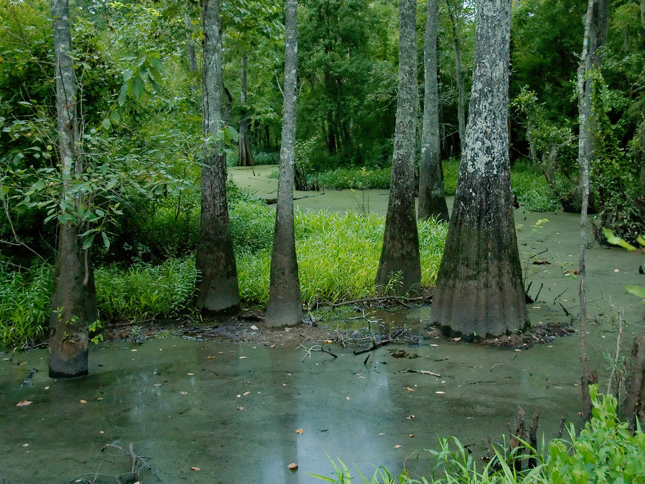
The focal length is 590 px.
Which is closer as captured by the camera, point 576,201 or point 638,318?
point 638,318

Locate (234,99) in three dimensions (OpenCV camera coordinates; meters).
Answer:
(-4.97, -8.02, 33.23)

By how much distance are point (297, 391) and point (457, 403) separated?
1428mm

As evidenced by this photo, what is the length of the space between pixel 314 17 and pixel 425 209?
15.0 meters

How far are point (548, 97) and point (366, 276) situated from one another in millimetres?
16937

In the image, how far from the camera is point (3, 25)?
23.3 feet

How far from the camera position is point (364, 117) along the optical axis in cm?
2660

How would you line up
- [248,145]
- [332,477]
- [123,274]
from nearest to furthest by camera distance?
1. [332,477]
2. [123,274]
3. [248,145]

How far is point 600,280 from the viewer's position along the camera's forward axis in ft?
28.8

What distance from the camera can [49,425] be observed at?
472 cm

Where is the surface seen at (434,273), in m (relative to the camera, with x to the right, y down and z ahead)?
(1.76, 0.49, 9.23)

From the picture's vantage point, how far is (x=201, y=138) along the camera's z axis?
18.6ft

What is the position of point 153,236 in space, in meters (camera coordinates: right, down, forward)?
(-2.75, -0.09, 9.59)

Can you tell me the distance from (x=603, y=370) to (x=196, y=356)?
4154mm

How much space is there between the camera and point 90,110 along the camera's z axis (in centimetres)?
795

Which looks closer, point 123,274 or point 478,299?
point 478,299

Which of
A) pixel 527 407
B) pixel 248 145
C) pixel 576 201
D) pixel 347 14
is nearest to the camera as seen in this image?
pixel 527 407

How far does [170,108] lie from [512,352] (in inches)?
250

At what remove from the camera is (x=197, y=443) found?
4.39 meters

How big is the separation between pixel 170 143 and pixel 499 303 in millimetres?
3919

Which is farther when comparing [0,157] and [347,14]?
[347,14]

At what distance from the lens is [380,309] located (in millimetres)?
8068

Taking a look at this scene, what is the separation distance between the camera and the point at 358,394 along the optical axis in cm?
531
